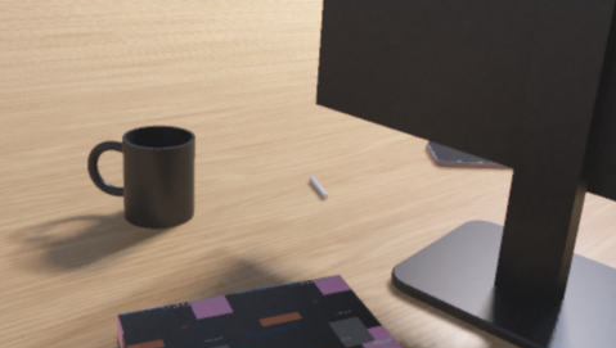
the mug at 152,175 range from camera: 68.0 cm
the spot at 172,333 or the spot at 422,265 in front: the spot at 172,333
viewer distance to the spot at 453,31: 60.6 cm
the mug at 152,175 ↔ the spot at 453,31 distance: 30.4 cm
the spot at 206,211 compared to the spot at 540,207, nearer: the spot at 540,207
